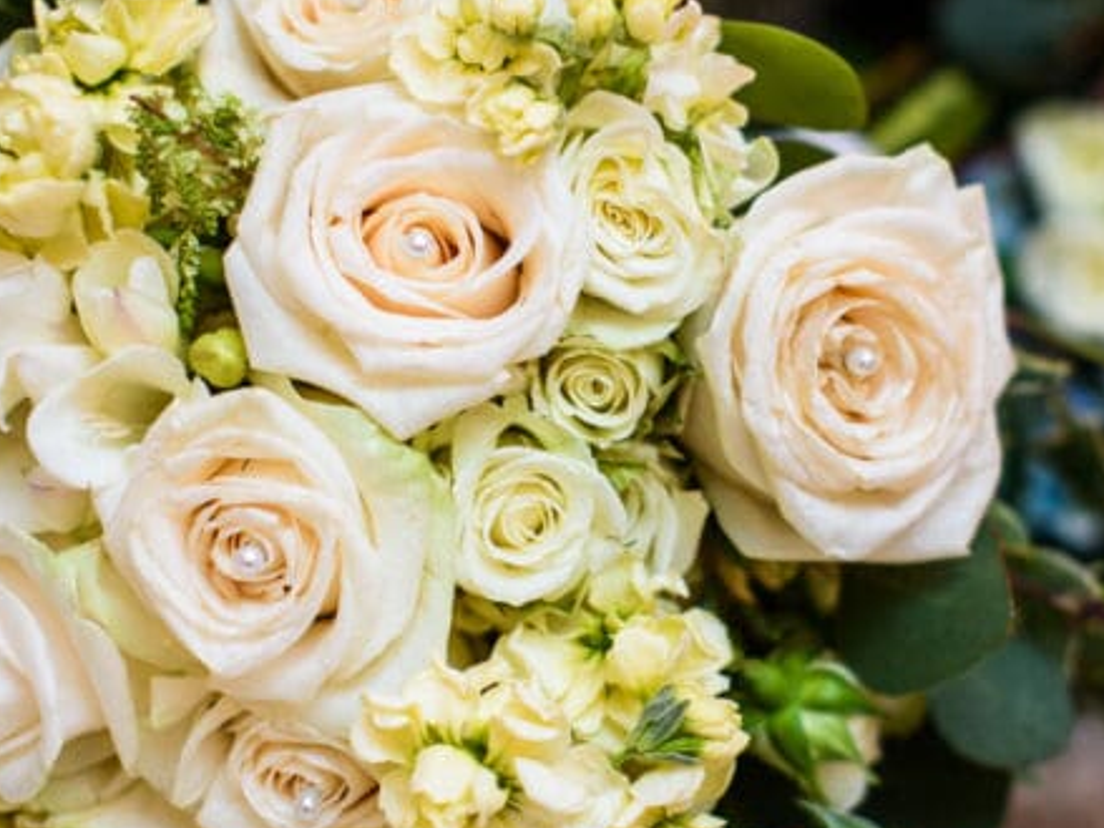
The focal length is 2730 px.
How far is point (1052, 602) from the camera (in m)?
0.485
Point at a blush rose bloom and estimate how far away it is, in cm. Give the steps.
Location: (856, 366)
Opposite edges: (823, 557), (886, 159)
Span in pixels = sqrt((886 - 823)^2 + (557 - 159)^2) = 403 px
Actual span ≈ 6.2 cm
Depth = focal length * actual span / span in pixels = 2730 * 6.2 / 403 = 42.0 cm
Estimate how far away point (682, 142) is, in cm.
42.4
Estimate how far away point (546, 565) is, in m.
0.408
